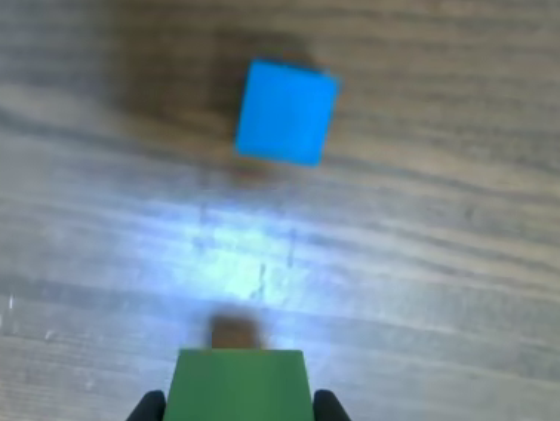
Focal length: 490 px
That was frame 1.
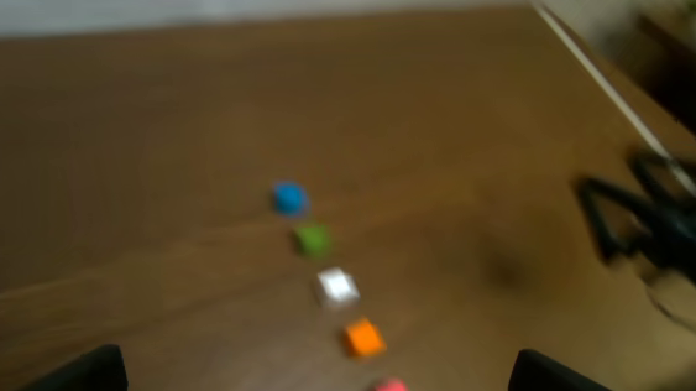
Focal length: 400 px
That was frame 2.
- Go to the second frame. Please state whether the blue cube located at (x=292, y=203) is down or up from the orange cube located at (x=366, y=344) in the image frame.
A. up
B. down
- A. up
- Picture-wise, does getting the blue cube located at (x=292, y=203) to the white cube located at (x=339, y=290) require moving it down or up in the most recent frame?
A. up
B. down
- B. down
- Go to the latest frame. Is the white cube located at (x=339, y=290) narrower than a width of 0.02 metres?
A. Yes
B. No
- B. No
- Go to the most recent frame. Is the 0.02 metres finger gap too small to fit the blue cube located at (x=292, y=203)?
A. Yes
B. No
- A. Yes
